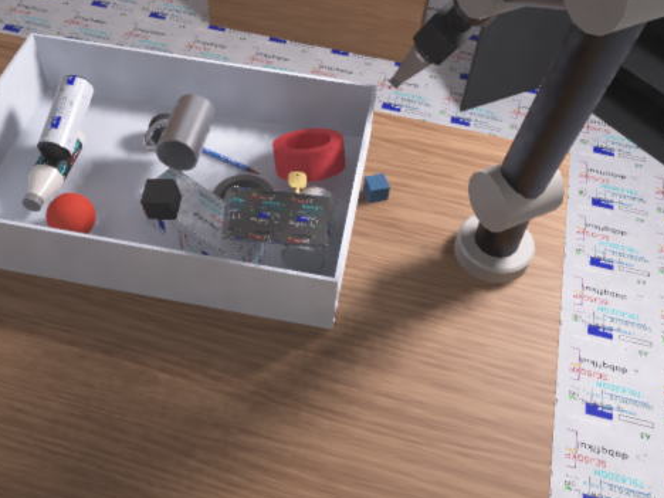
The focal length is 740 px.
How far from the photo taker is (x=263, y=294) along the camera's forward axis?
1.024 m

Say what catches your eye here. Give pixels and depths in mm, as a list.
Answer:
- cube (161,199): 1042 mm
- box (275,217): 977 mm

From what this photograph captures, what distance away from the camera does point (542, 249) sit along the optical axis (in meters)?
1.179

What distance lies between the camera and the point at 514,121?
2.569 m

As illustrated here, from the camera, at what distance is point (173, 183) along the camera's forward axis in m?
1.056

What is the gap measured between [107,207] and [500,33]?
1608mm

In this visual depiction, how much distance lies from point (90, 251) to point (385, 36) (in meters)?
1.879

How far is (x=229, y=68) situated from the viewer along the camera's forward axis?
1227mm

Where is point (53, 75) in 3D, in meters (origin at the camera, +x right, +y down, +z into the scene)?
(-0.502, -0.312, 1.306)

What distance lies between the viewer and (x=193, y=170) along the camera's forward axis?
1.229 metres

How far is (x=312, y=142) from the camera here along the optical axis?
1.234 m

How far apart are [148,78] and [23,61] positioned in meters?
0.207

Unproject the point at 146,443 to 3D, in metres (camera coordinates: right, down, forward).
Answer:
(-0.237, 0.248, 0.947)

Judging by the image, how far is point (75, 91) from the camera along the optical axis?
3.785 feet

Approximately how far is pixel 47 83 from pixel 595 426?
1.511m
